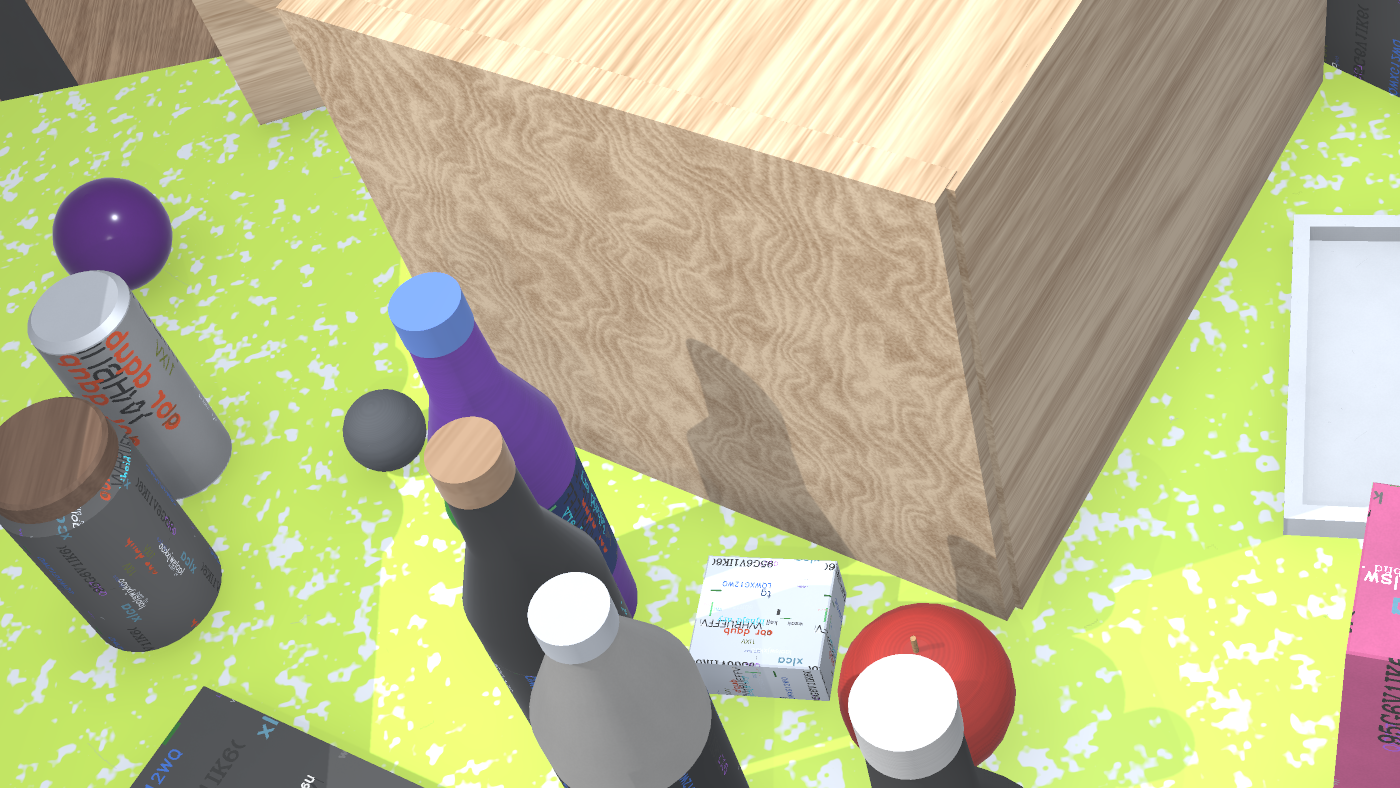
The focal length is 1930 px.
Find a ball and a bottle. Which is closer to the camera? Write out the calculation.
Ball: at (384, 430), depth ≈ 98.1 cm
Bottle: at (620, 697), depth ≈ 69.4 cm
Compare the depths: 69.4 < 98.1
Answer: bottle
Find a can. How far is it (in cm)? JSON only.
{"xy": [130, 377], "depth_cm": 95.4}
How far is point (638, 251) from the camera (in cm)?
80.2
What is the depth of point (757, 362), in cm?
82.0
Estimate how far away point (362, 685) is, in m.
0.94
